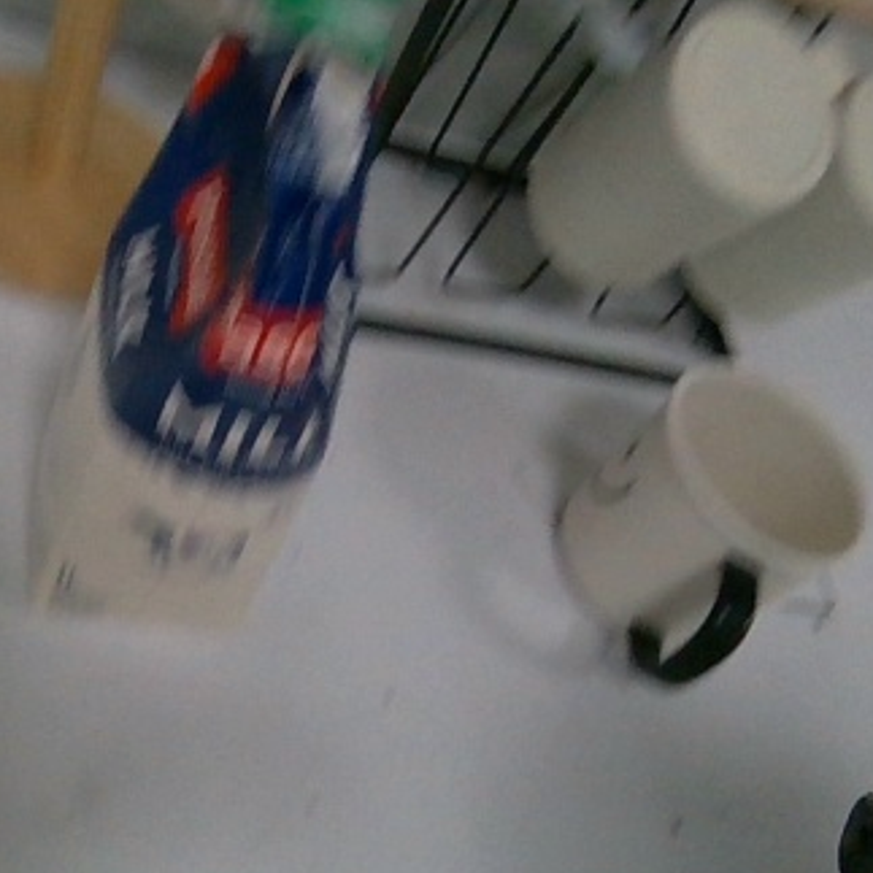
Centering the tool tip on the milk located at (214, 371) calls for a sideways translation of 24 millimetres to the left.
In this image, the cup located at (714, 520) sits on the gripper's right.
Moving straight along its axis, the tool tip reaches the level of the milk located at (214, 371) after 156 millimetres.
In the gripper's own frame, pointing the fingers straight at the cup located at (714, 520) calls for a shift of 145 millimetres to the right and 104 millimetres down.
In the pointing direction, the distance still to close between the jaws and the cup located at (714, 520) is 262 millimetres.
